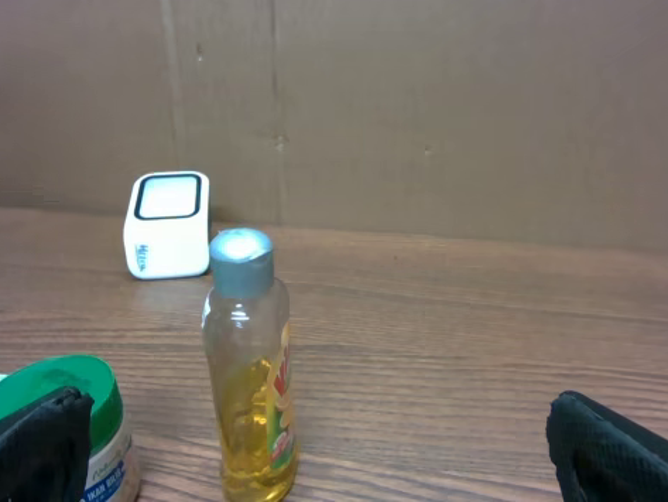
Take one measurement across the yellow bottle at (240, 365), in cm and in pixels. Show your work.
Physical size: about 4.1 cm
Endpoints: (209, 368), (288, 363)
Size in the image = sqrt((288 - 209)^2 + (368 - 363)^2) = 79 px
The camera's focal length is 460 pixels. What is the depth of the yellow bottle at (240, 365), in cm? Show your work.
Depth = focal length * physical size / size in the image = 460 * 4.1 / 79 = 23.9 cm
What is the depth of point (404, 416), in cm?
33.5
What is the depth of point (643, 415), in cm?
33.7
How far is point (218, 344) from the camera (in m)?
0.230
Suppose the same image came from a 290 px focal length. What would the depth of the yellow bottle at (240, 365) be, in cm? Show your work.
Depth = focal length * physical size / size in the image = 290 * 4.1 / 79 = 15.1 cm
